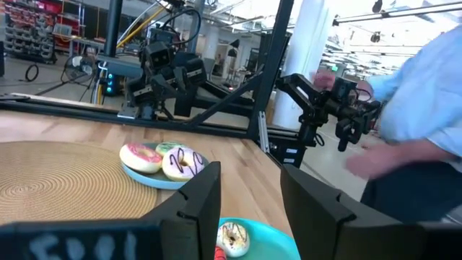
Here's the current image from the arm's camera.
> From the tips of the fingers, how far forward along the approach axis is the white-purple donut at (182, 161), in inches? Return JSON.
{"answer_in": 10.2}
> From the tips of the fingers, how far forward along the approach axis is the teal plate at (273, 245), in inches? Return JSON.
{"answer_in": 4.6}
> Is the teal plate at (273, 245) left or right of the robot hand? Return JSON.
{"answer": "right"}
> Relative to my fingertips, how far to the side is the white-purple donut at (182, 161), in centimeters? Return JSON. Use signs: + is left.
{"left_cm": 9.7}
